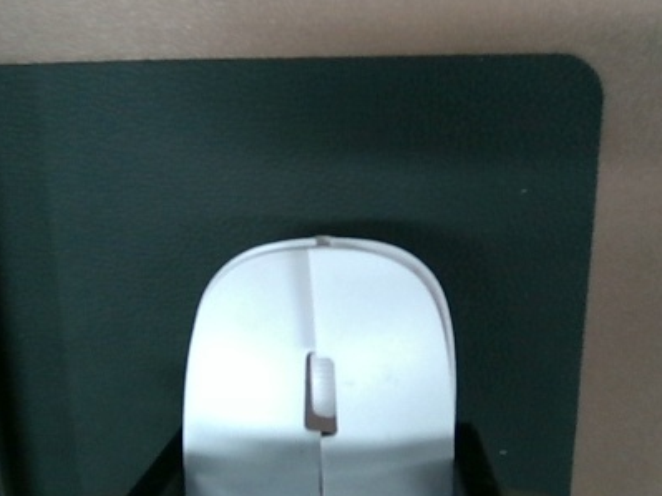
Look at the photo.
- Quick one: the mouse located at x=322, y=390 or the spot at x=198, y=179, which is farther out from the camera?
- The more distant is the spot at x=198, y=179.
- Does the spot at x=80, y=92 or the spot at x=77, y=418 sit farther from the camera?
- The spot at x=77, y=418 is more distant.
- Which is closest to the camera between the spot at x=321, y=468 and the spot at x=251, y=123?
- The spot at x=321, y=468 is closer.
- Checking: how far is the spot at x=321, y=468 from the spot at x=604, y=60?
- It's about 11.2 centimeters.
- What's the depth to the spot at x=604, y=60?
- The camera is 14.7 centimeters from the spot at x=604, y=60.
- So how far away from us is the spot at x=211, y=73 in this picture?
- I'd say 15.2 centimeters.
